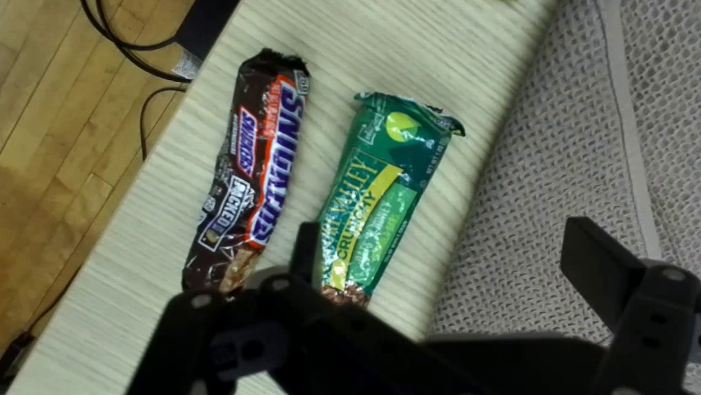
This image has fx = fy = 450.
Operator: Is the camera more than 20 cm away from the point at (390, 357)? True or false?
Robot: false
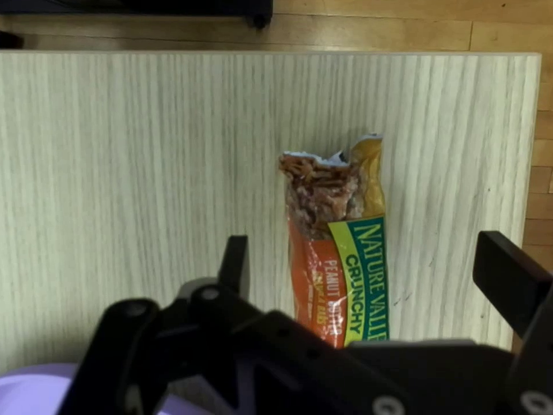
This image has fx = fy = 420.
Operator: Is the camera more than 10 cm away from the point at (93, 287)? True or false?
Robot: true
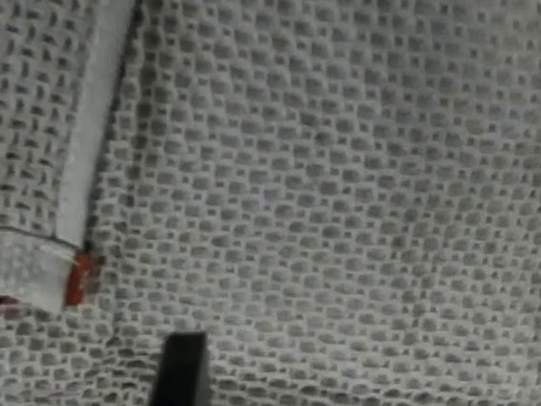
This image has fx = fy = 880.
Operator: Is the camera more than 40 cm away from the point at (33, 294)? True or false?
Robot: false
